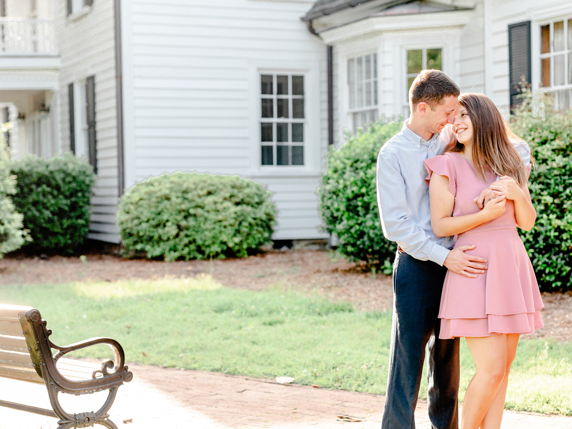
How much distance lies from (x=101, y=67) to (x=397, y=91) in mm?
5856

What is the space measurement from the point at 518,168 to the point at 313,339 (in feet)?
13.0

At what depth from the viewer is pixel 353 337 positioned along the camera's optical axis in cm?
763

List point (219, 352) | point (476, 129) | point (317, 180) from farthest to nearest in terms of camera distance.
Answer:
point (317, 180), point (219, 352), point (476, 129)

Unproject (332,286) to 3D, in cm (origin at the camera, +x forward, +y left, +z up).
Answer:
(1093, -56, -88)

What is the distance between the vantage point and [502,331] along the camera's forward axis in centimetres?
383

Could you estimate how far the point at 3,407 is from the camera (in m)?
5.55

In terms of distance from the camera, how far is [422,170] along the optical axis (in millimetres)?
3978

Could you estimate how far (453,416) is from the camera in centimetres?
422

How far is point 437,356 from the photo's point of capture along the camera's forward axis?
13.6 feet

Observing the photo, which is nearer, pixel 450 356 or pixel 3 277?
pixel 450 356

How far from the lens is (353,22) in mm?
14257

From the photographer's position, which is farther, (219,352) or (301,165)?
(301,165)

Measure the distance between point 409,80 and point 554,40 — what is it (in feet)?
10.1

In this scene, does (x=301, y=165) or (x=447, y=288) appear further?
(x=301, y=165)

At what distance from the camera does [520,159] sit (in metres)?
3.97

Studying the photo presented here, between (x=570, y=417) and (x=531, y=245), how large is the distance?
4228 millimetres

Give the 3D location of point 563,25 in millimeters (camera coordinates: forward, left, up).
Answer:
(10796, -3342, 2281)

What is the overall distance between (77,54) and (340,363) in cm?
1293

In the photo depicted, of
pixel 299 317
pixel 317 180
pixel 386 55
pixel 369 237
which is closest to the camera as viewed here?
pixel 299 317

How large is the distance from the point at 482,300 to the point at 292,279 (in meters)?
8.11

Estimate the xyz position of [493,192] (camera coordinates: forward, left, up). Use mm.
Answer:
(3837, -887, 94)

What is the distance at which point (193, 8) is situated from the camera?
52.6 ft
